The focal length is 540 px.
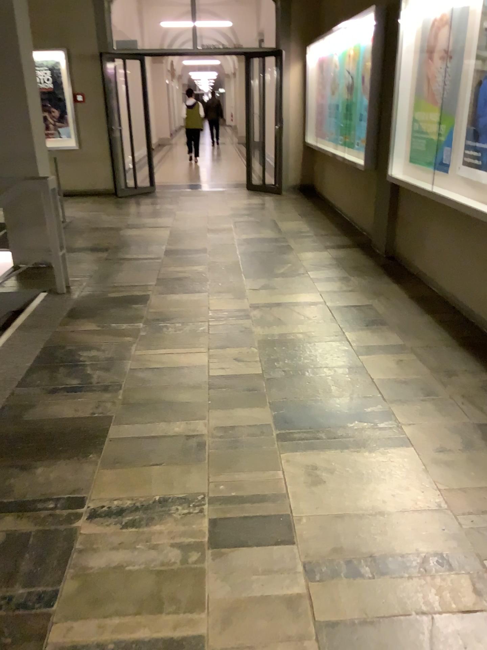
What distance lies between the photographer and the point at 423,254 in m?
4.34

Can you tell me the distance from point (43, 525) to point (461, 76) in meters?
3.53

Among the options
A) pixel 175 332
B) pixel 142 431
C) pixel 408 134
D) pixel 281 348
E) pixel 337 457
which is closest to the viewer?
pixel 337 457

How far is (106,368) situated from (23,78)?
300cm

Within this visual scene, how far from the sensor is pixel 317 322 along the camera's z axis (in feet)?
11.9

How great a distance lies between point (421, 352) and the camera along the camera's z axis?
10.5ft

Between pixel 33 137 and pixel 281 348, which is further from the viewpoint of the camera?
pixel 33 137

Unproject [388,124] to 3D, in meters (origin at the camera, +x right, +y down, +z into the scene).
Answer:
(1.27, -1.68, 4.66)

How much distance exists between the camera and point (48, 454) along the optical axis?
7.64 ft

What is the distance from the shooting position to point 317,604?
5.23 ft

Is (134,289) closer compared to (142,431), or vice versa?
(142,431)

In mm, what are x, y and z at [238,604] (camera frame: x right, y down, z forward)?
(-12, 853, 1598)

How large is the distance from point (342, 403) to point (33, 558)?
154 centimetres

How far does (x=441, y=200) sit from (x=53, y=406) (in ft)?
9.66

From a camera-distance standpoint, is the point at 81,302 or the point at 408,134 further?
the point at 408,134

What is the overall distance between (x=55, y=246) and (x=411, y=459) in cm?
322

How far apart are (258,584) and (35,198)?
3.77 metres

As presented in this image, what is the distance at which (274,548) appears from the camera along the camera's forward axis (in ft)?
5.90

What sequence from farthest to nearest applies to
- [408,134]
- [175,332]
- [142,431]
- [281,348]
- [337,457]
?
[408,134]
[175,332]
[281,348]
[142,431]
[337,457]

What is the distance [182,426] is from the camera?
251cm

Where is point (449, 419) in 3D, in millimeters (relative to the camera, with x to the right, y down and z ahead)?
(974, 476, 2527)

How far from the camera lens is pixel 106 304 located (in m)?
4.02

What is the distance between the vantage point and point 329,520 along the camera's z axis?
1.91m
